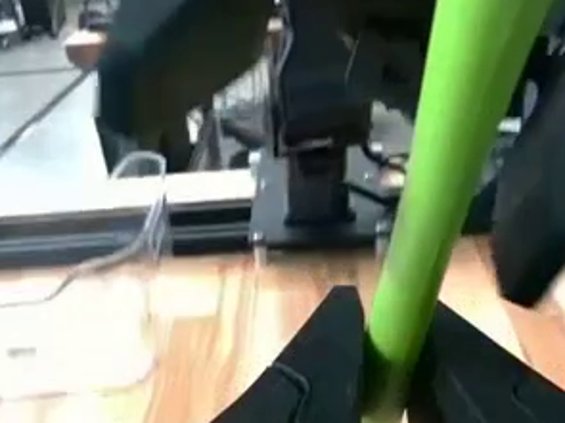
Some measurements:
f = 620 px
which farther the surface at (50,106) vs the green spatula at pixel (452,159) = surface at (50,106)
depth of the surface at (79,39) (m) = 1.617
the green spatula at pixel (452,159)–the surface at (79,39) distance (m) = 1.691
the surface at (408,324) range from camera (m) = 0.084
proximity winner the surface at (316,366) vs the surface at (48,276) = surface at (316,366)
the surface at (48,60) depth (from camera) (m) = 4.873
